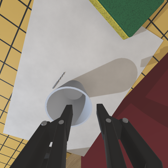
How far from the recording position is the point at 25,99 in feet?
0.72

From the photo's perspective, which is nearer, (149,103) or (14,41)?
(14,41)

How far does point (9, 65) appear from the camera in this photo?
0.20 m

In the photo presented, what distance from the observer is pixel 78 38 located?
0.18 m

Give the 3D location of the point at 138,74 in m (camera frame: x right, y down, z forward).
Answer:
(0.134, -0.024, 0.204)

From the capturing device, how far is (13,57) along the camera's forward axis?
0.623 feet

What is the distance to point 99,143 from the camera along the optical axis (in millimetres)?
665

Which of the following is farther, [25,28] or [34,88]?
[34,88]

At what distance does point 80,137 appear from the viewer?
0.26m

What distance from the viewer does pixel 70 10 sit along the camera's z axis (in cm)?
16.3

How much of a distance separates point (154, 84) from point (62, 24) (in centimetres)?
65.5

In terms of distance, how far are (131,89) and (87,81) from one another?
12.1 cm

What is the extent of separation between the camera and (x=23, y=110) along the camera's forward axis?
230mm

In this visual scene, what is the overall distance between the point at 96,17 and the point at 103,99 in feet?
0.61

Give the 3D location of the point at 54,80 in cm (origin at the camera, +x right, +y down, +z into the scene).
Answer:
(-7.4, -0.9, 20.5)

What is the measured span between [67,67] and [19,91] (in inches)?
5.47

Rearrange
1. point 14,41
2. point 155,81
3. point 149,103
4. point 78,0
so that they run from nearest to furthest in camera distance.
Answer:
point 78,0 → point 14,41 → point 149,103 → point 155,81

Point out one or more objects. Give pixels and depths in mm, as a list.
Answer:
- sponge (126, 11): 140 mm
- cup (69, 98): 216 mm
